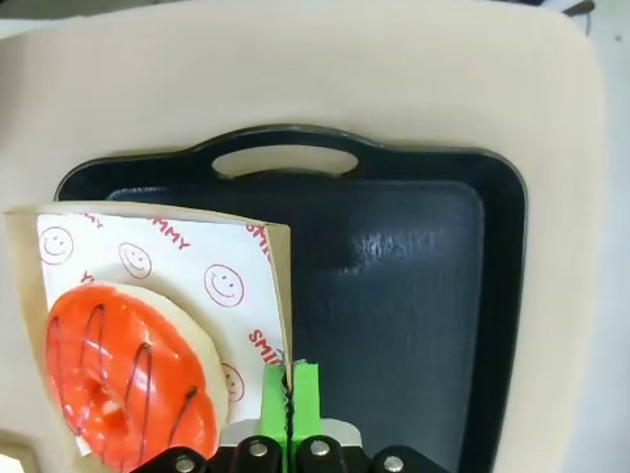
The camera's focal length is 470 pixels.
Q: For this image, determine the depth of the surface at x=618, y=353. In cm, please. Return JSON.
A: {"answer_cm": 122.7}
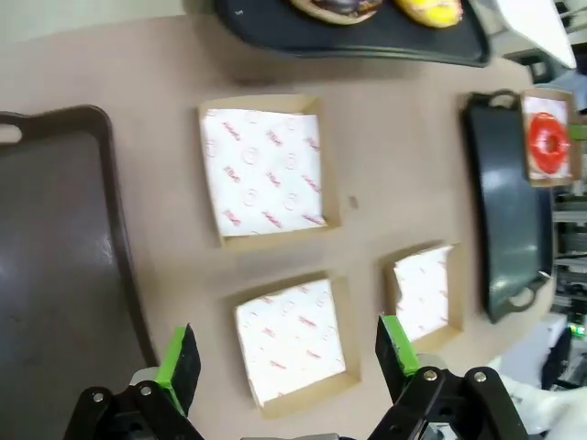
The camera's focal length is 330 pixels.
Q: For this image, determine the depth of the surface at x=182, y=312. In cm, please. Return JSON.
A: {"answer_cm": 31.7}
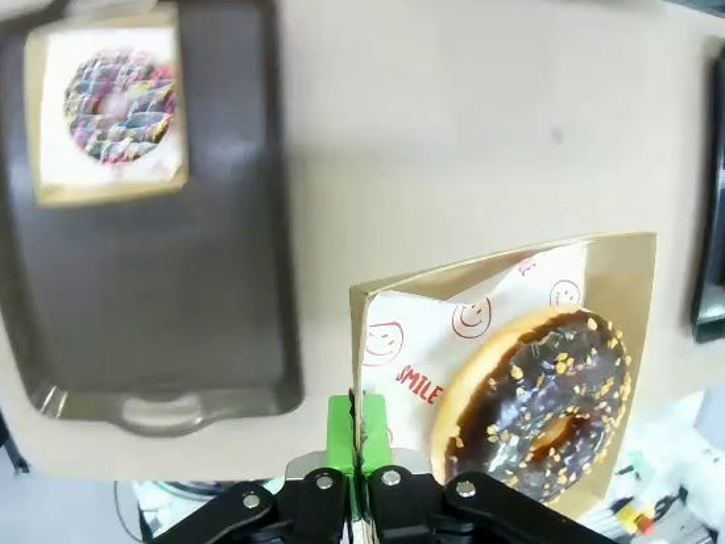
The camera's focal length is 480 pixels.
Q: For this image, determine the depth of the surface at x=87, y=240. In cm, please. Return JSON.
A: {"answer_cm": 37.2}
